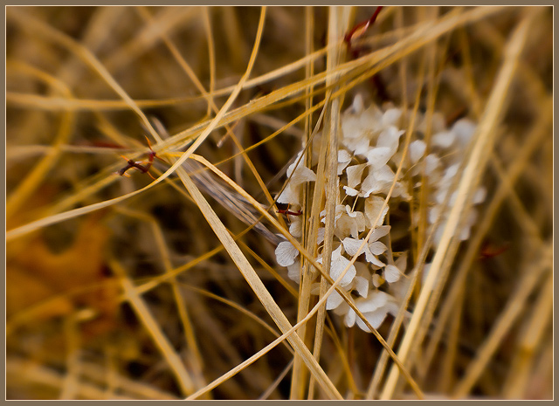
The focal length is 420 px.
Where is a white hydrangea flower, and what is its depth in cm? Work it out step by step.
Location: (369, 206)
Edges: (331, 309), (420, 113)
Size in pixels = √((420 - 331)² + (309 - 113)²) = 215 px
Physical size ≈ 12.0 cm
Distance from the camera = focal length · physical size / size in pixels = 420 · 12.0 / 215 = 23.4 cm
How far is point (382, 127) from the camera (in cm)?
23.6
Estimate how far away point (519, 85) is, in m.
0.262
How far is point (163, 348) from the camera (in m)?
0.307
